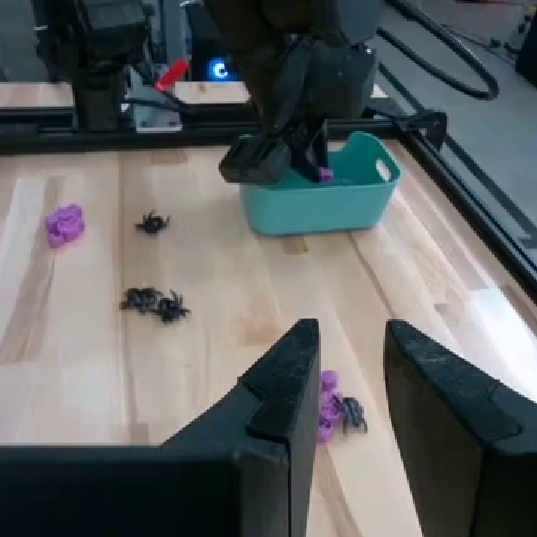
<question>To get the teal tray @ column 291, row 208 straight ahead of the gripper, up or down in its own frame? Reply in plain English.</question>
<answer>To aim directly at the teal tray @ column 291, row 208, the end effector must shift, in its own frame, down.</answer>
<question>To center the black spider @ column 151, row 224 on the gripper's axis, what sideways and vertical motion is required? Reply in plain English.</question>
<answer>It's 164 millimetres to the left and 67 millimetres down.</answer>
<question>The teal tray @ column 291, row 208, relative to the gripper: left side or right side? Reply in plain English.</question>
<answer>Left, no doubt.</answer>
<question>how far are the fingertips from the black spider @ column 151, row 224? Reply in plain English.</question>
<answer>Something like 383 millimetres.</answer>
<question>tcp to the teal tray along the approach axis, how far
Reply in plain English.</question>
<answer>331 millimetres or so.</answer>
